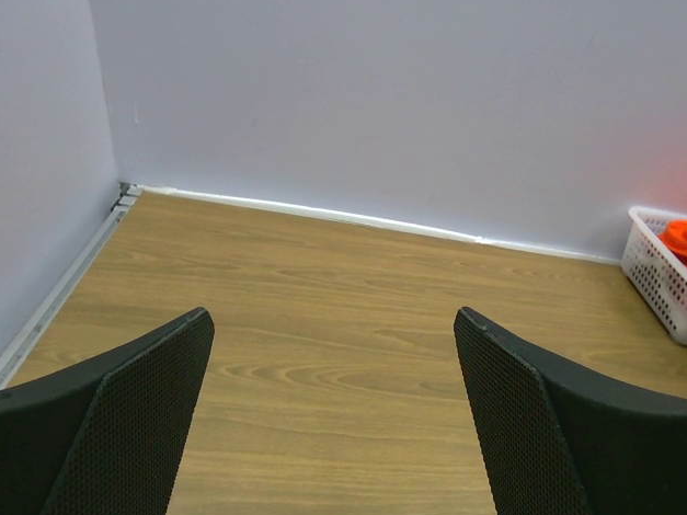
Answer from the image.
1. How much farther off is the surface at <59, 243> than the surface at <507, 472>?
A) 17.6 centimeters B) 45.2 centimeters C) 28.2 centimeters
B) 45.2 centimeters
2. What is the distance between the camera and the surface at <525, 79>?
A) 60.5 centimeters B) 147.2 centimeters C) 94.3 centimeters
A) 60.5 centimeters
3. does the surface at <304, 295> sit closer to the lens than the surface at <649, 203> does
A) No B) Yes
B) Yes
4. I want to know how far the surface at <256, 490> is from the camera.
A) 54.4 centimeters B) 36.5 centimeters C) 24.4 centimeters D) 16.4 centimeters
B) 36.5 centimeters
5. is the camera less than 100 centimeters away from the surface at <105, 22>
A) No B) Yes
B) Yes
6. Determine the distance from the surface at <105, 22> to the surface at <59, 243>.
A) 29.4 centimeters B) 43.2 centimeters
A) 29.4 centimeters
